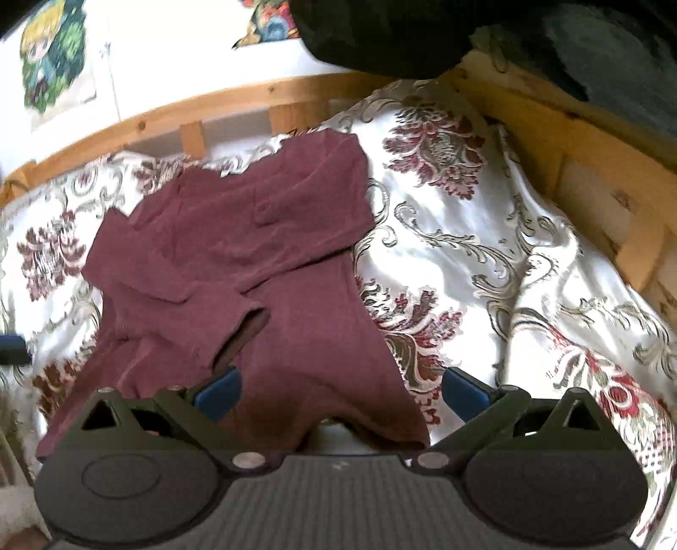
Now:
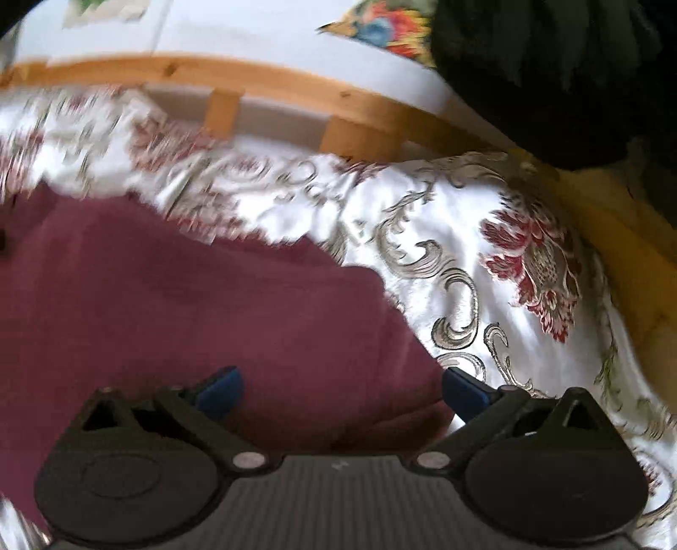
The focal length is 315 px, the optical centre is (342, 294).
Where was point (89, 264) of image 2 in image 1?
[154, 264]
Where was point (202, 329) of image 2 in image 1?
[230, 267]
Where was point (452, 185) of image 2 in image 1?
[364, 122]
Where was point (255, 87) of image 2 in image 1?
[208, 112]
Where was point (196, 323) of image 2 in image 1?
[225, 265]
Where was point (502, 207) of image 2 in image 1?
[398, 124]
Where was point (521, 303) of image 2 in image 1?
[423, 183]
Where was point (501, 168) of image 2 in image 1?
[397, 93]
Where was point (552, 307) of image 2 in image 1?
[456, 177]
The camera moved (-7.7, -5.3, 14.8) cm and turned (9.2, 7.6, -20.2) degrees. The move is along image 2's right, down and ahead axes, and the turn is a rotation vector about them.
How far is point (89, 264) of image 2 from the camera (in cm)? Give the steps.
In image 1: (154, 264)
Lens distortion: too large to triangulate
Depth ≈ 19.0 cm
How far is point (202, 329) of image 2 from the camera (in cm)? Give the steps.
In image 1: (230, 267)
Lens distortion: too large to triangulate
Depth ≈ 19.3 cm
